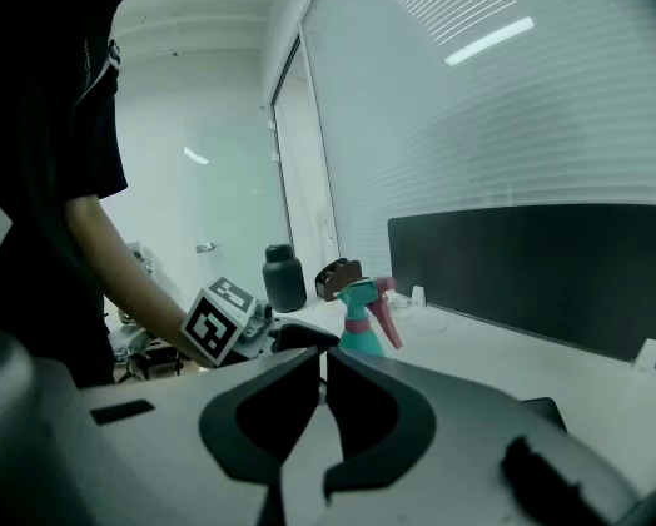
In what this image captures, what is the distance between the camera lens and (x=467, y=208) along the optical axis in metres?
0.376

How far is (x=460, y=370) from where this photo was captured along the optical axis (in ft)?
0.855

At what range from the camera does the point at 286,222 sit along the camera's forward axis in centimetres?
193.1

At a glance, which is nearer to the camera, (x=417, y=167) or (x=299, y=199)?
(x=417, y=167)

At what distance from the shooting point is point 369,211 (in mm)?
677

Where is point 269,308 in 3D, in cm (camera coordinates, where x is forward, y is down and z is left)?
(24.7, 6.3, 7.9)

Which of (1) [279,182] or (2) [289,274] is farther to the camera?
(1) [279,182]

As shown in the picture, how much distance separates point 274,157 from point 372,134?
1548 mm

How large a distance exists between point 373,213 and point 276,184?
1.506 metres

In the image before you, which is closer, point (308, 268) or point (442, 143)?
point (442, 143)

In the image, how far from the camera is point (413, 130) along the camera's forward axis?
1.404 ft

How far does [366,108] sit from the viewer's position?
0.541 m

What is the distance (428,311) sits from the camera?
0.468 meters

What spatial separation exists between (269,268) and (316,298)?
0.705 feet

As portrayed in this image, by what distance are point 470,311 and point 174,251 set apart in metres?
2.204

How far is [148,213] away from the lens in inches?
54.53

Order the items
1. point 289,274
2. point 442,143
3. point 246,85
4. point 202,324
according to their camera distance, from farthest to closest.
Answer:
point 246,85 → point 289,274 → point 442,143 → point 202,324

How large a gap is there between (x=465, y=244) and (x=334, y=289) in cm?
42.5

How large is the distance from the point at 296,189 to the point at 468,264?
1.881 meters

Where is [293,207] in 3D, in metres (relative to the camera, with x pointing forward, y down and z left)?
(1.962, -0.602, 0.369)

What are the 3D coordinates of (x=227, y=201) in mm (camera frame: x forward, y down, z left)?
(1678, -615, 1000)

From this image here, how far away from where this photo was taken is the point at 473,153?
1.055 ft

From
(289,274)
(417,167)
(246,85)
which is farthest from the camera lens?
(246,85)
